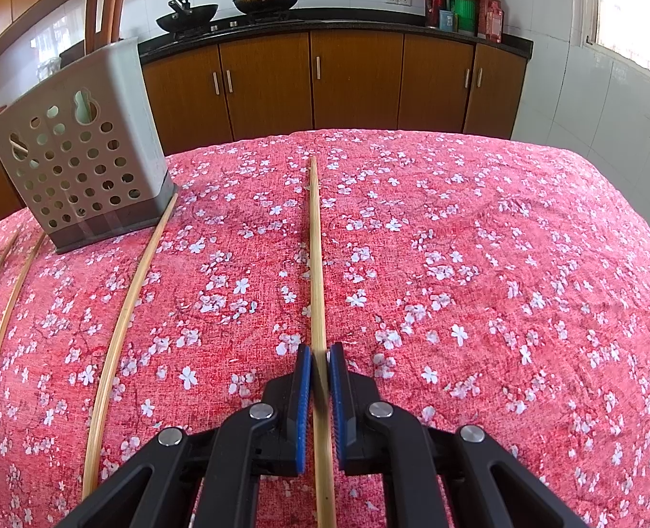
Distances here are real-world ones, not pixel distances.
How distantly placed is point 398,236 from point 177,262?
0.142 metres

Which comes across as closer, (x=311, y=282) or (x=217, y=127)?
(x=311, y=282)

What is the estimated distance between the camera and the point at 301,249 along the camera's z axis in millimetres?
177

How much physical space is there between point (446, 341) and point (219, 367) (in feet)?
0.350

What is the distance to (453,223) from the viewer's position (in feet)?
0.637

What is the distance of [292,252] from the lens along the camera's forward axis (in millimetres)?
174

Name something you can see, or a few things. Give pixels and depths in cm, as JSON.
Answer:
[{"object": "cloth-covered table", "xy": [513, 280], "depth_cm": 15.4}, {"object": "grey perforated utensil holder", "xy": [81, 160], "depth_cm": 14.4}]

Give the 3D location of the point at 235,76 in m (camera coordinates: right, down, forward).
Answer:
(-0.372, -0.798, 1.030)

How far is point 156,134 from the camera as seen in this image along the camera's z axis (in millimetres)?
188

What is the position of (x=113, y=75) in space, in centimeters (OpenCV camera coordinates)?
(-12.3, -11.4, 11.4)

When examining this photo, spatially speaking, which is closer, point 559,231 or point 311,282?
point 311,282

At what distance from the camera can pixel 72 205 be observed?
164 mm

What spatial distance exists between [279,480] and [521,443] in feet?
0.338

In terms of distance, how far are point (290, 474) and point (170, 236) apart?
17.8 cm

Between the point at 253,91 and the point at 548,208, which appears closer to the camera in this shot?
the point at 548,208

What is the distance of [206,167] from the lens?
0.256 m

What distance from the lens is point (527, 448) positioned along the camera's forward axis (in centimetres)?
8.7

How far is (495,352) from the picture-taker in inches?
4.80
